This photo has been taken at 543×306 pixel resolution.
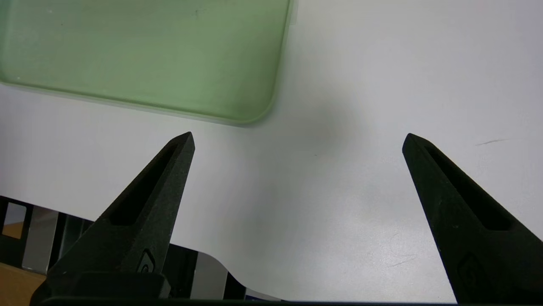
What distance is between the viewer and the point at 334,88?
273 millimetres

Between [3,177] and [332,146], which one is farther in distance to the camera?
[3,177]

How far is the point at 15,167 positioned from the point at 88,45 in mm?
185

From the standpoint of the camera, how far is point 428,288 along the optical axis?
250mm

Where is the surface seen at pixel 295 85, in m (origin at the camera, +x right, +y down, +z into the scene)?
(0.022, -0.070, 0.281)

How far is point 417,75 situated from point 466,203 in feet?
0.706

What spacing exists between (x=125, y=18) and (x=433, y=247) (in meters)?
0.410

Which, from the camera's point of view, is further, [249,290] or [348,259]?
[249,290]

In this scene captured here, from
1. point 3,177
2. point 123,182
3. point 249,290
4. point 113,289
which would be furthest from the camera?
point 3,177

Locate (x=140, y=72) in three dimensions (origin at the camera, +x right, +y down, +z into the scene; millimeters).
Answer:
(-153, -95, 316)

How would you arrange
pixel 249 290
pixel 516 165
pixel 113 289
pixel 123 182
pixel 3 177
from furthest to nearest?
pixel 3 177 → pixel 123 182 → pixel 249 290 → pixel 516 165 → pixel 113 289

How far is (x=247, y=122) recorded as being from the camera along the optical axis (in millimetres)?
288

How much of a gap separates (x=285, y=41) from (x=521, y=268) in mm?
267

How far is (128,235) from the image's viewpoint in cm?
6.8

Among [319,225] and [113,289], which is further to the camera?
[319,225]

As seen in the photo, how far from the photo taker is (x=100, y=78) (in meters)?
0.327

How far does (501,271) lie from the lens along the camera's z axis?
0.063m

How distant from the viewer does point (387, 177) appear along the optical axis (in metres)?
0.260

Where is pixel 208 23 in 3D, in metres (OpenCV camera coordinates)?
(-0.072, -0.144, 0.300)

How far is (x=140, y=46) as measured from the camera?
1.040ft

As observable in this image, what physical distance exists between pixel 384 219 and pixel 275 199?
4.20 inches

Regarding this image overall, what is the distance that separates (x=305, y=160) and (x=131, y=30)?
0.831ft

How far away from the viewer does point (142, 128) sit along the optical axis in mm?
316
